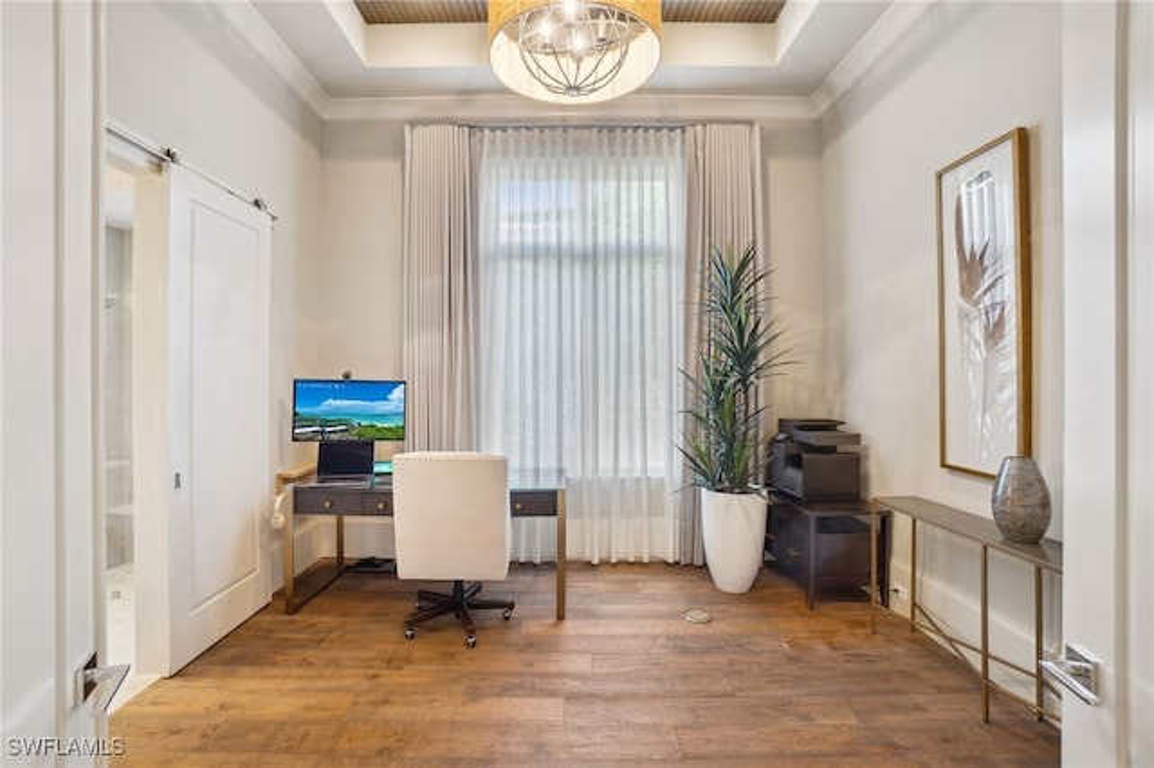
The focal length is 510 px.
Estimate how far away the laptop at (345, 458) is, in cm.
315.6
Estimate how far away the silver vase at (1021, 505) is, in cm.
192.3
